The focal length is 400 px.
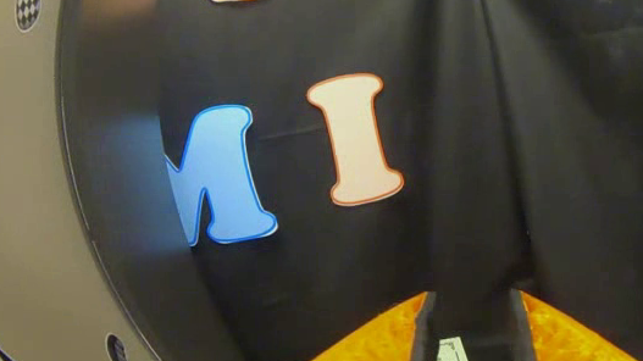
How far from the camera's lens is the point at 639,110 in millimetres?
505

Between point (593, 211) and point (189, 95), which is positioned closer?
point (593, 211)

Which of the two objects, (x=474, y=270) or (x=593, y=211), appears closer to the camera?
(x=593, y=211)

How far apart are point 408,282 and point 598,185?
51.3 centimetres

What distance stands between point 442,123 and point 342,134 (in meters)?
0.241

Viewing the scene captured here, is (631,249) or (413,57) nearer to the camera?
(631,249)

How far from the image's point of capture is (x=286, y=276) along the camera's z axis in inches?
33.09

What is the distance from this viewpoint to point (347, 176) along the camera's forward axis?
85.9cm

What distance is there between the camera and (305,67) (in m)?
0.833

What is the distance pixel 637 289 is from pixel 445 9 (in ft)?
2.858

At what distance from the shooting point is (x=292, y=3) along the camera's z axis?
0.809 m

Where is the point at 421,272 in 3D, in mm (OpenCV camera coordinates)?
(231, 260, 912)

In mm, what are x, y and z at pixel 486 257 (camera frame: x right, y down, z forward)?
(384, 223, 867)

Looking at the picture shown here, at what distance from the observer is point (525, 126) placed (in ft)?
2.330

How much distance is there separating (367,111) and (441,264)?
0.457 m

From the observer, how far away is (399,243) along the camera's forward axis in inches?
35.29

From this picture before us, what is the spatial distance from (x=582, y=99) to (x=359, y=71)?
1.634ft

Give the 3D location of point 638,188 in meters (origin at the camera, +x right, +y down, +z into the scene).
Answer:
(0.566, 0.034, 0.535)

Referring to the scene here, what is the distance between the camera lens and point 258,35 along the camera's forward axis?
2.608 ft

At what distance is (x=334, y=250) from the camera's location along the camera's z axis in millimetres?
865

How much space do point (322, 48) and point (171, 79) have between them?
1.152ft
